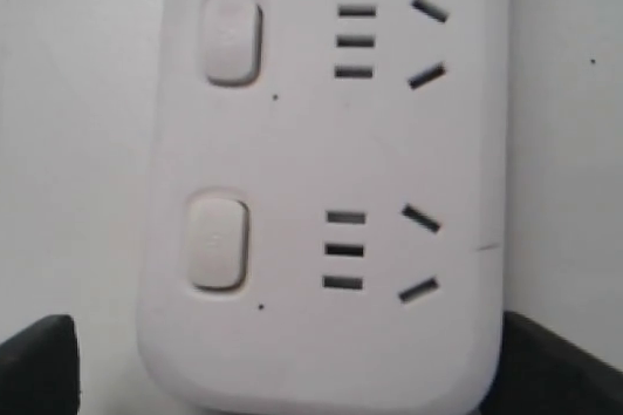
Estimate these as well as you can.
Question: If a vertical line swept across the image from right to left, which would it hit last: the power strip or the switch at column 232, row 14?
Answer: the switch

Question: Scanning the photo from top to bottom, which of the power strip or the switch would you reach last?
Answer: the power strip

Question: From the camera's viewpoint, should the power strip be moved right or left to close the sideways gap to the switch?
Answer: left

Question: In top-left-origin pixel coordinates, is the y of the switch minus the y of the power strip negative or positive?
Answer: negative

